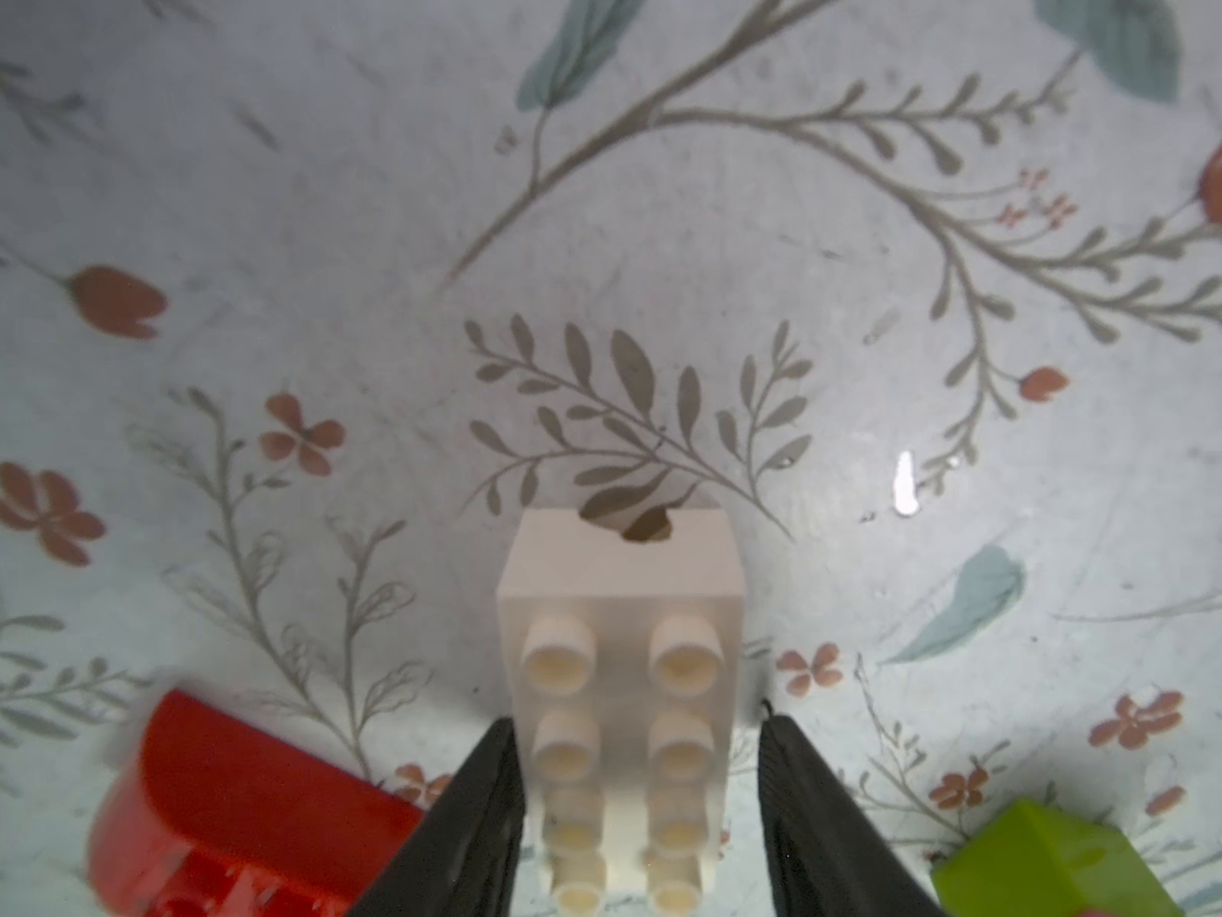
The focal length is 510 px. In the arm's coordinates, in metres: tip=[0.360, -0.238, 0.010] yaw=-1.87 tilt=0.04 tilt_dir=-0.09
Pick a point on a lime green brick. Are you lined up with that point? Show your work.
Lime green brick: pixel (1045, 864)
Where the gripper would land: (657, 735)
Offset right in the picture ≈ 0.081 m
Offset up in the picture ≈ -0.031 m
Picture right, in the arm's axes = (cos(yaw), sin(yaw)) = (cos(-1.87), sin(-1.87)) = (-0.295, -0.956)
Picture up, in the arm's axes = (-sin(yaw), cos(yaw)) = (0.956, -0.295)
Move = offset right × picture right + offset up × picture up = 0.081 × (-0.295, -0.956) + (-0.031) × (0.956, -0.295) = (-0.054, -0.068) m
Target = tip + move = (0.360, -0.238) + (-0.054, -0.068) = (0.306, -0.306) m
Length of the move = √((-0.054)² + (-0.068)²) = 0.087 m
Lined up (within 0.02 m)? 0.087 ≥ 0.02, so no
